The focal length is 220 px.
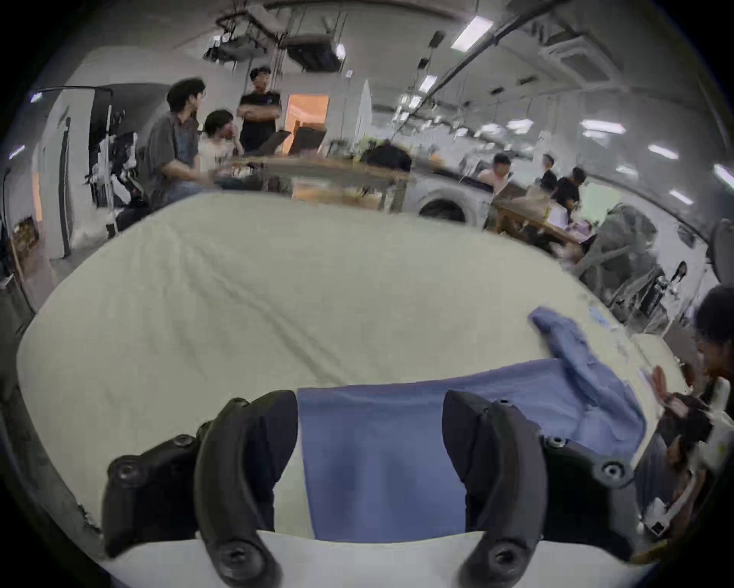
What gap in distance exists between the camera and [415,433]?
0.188m

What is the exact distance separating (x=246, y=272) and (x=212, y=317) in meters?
0.120

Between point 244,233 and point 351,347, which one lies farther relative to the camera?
point 244,233

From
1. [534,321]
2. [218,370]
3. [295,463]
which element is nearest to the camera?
[295,463]

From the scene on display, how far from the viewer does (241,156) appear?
2.754 ft

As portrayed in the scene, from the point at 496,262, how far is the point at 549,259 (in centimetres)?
66.7

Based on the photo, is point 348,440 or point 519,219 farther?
point 519,219

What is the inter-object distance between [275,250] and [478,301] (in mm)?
448

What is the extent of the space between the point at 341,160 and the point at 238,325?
47.20 inches

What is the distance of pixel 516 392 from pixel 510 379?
0.88 inches

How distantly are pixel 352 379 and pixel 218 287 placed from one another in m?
0.264

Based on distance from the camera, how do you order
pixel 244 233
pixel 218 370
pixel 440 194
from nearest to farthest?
pixel 218 370
pixel 244 233
pixel 440 194

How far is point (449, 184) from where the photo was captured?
1152mm

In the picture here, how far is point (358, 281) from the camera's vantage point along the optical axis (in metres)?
0.398

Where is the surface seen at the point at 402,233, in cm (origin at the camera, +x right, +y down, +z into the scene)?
(11.4, -20.2, 69.0)

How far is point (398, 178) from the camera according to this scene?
1029mm

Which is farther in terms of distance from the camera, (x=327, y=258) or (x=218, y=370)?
(x=327, y=258)

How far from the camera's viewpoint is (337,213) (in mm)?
763

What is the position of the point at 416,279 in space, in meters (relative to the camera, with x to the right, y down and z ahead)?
(0.101, -0.032, 0.444)

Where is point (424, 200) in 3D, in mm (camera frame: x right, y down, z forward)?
(350, -580, 1230)

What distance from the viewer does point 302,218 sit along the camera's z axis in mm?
648

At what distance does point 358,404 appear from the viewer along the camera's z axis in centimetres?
20.5

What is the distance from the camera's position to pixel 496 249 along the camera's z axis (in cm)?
79.1
